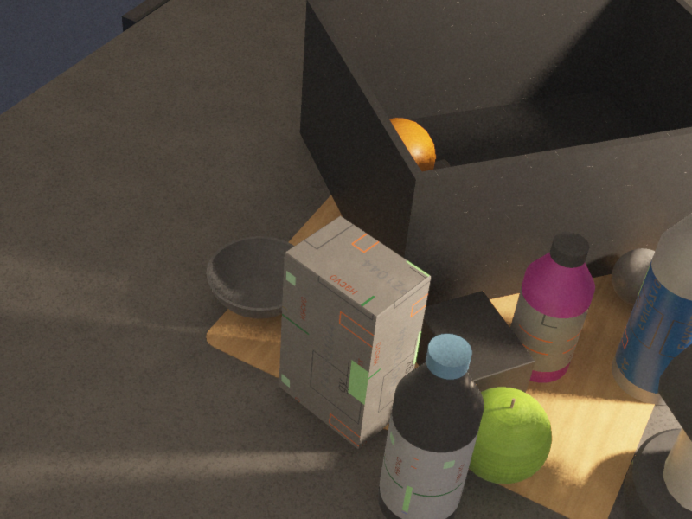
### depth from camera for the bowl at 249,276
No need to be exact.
About 98cm.

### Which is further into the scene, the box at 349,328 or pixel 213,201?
Pixel 213,201.

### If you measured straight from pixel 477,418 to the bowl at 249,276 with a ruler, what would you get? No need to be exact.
About 33cm.

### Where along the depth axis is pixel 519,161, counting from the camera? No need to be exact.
About 87cm.

